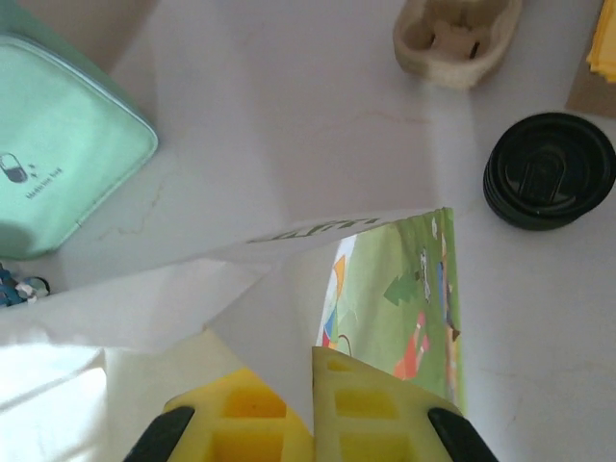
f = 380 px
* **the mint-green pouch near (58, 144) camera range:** 41.0cm
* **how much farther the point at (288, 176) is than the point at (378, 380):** 36.9cm
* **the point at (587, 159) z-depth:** 30.4cm
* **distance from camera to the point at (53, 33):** 38.1cm
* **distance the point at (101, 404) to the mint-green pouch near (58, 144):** 29.7cm
